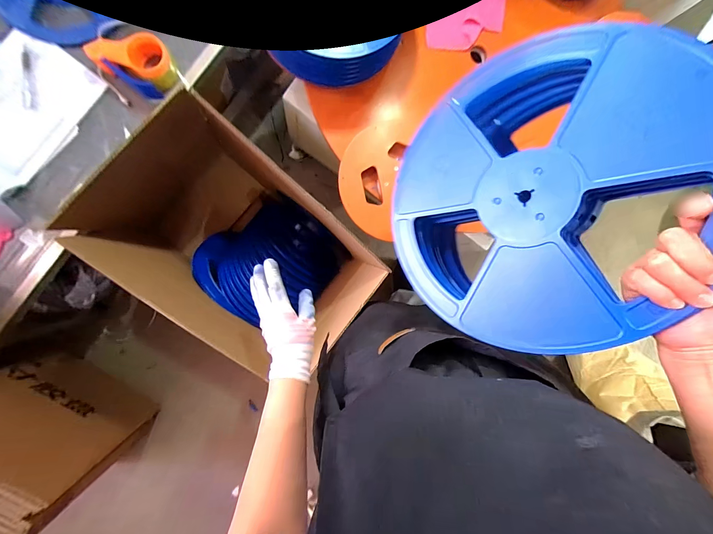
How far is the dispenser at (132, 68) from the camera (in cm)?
67.9
